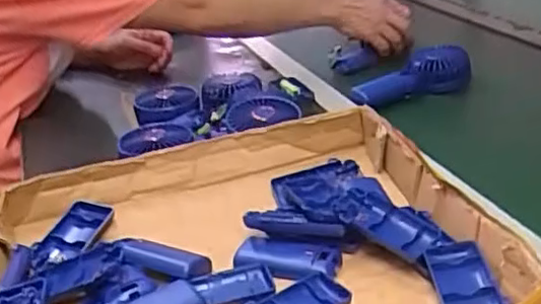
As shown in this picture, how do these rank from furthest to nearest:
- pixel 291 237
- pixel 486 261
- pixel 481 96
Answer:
pixel 481 96, pixel 291 237, pixel 486 261

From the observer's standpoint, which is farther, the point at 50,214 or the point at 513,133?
the point at 513,133

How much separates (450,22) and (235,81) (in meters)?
0.418

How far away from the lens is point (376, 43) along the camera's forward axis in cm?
99.2

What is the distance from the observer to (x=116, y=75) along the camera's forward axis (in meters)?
1.059

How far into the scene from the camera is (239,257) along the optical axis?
583 mm

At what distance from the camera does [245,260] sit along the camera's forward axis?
1.897 ft

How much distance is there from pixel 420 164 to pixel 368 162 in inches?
4.25

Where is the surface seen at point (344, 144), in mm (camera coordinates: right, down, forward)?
(80, -8, 709)

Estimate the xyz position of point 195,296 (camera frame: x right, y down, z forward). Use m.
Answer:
(-0.059, 0.113, 0.515)

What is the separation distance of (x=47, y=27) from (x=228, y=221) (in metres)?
0.326

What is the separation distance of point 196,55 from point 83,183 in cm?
48.5

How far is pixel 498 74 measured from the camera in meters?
1.021

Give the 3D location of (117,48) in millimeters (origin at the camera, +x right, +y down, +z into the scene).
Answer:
(-246, -167, 1070)

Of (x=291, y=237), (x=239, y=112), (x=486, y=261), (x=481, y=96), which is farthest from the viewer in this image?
(x=481, y=96)

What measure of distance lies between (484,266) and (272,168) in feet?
0.877

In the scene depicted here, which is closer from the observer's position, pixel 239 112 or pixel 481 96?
pixel 239 112

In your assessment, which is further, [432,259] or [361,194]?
[361,194]

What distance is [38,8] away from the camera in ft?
2.521

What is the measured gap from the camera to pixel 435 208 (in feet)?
1.952

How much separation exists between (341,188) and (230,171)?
0.135 metres

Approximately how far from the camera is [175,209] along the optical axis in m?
0.697

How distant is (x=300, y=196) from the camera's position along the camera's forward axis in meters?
0.636
